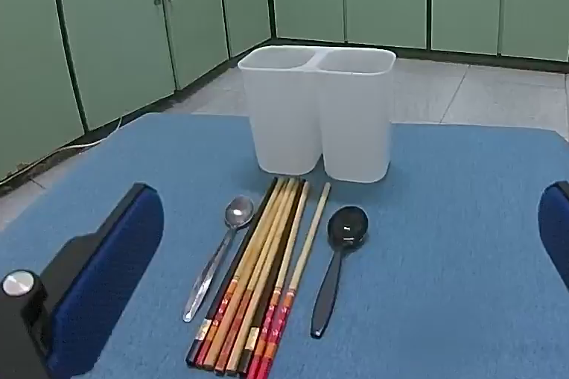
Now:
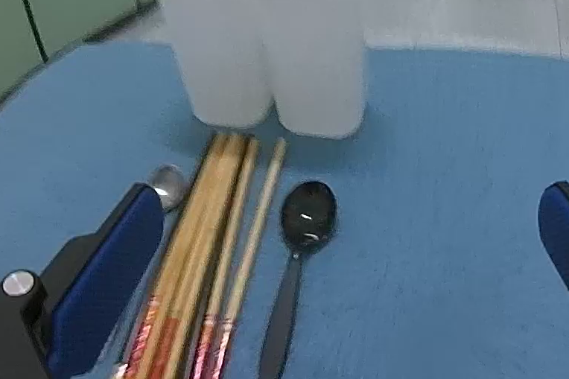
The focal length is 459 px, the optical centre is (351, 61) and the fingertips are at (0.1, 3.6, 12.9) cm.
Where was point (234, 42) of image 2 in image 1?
[296, 110]
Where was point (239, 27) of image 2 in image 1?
[300, 99]
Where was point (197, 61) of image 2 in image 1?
[266, 124]
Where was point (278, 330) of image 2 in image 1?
[325, 297]
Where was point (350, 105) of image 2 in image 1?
[378, 158]
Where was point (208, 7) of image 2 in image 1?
[278, 83]
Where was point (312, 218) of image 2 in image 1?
[350, 229]
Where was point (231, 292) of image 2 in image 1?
[293, 274]
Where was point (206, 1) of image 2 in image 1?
[277, 78]
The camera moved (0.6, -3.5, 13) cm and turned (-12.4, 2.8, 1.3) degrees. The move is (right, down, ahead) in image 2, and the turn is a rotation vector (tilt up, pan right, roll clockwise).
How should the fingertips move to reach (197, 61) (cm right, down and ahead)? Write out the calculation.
In image 1: (266, 124)
Lens distortion: too large to triangulate
Depth ~ 32.3 cm
Right of the camera ~ -11.2 cm
Down from the camera ~ 0.0 cm
From the fingertips = (right, down, depth) - fingertips = (-11.2, 0.0, 32.3) - (0.1, 3.6, 12.9) = (-11.3, -3.6, 19.4) cm
Is that point where the fingertips would close? no
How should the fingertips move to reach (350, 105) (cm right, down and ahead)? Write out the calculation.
In image 1: (378, 158)
Lens distortion: small
With the camera's turn undone = (378, 158) rotated by (12.4, -2.8, -1.3) degrees = (356, 57)
Parallax in y = 57 - 105 = -48 px
Pixels from centre = 57 - 61 = -4 px
Depth = (focal length * move down - pixels from centre * move ahead) / parallax = (459 * (-3.5) - (-4) * 13) / (-48) = (-1606.5 - (-52)) / (-48) = -1554.5 / (-48) = 32.4 cm
Right of the camera = (x - centre x) * depth / focal length = (350 - 351) * 32.4 / 459 = -0.1 cm
Down from the camera = (y - centre y) * depth / focal length = (105 - 61) * 32.4 / 459 = 3.1 cm
From the fingertips = (right, down, depth) - fingertips = (-0.1, 3.1, 32.4) - (0.1, 3.6, 12.9) = (-0.2, -0.5, 19.5) cm
Is that point where the fingertips would close? no
